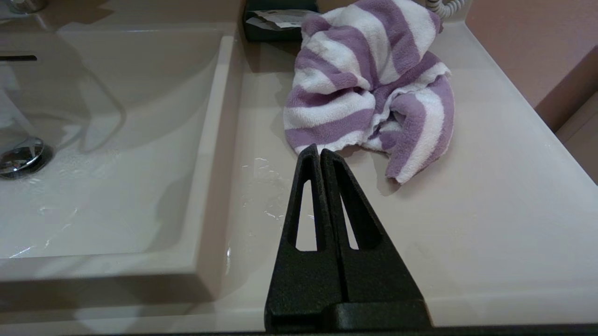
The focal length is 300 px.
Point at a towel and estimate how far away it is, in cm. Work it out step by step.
Location: (370, 101)
Endpoints: (294, 68), (453, 102)
Apparent size = sqrt((453 - 294)**2 + (102 - 68)**2) = 163 px
Physical size ~ 16.6 cm
Depth = focal length * physical size / apparent size = 300 * 16.6 / 163 = 30.6 cm
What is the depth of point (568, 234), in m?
0.254
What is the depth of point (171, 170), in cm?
34.2
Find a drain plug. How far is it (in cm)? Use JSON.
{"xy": [25, 159], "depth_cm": 38.5}
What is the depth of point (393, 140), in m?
0.299
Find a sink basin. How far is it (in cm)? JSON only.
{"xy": [119, 92], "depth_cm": 41.4}
